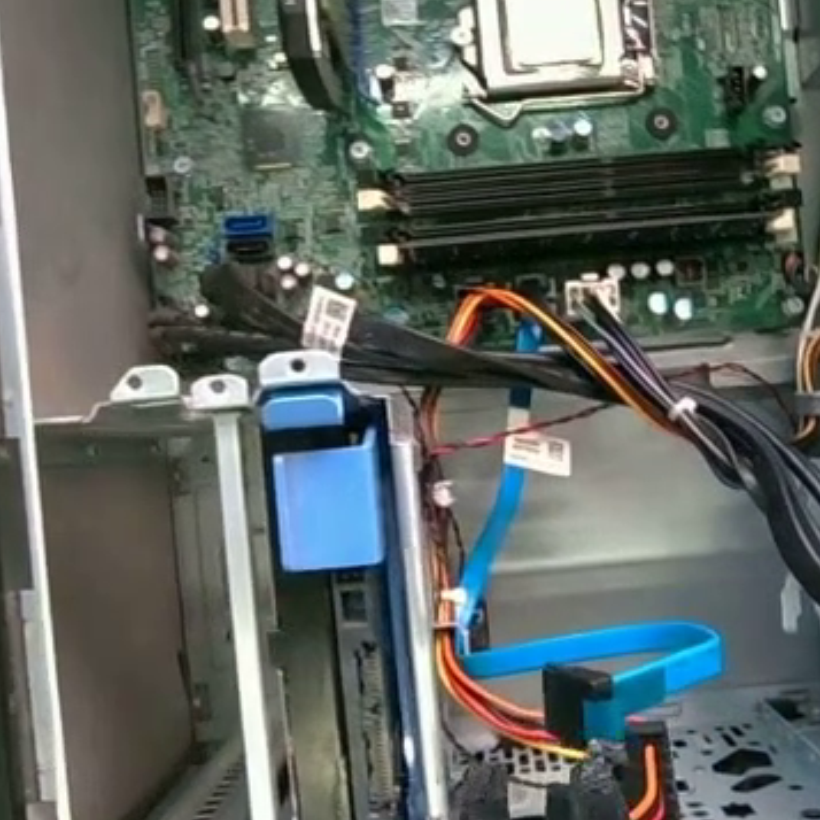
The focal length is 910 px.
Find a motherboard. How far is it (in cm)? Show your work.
Pixel: (419, 93)
Opposite edges: (141, 112), (793, 112)
Apparent size = 793 - 141 = 652 px
Physical size ≈ 24.2 cm
Distance from the camera = focal length · physical size / apparent size = 910 · 24.2 / 652 = 33.8 cm
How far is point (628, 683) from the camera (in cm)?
17.6
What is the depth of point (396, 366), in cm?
28.2
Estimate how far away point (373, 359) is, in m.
0.28
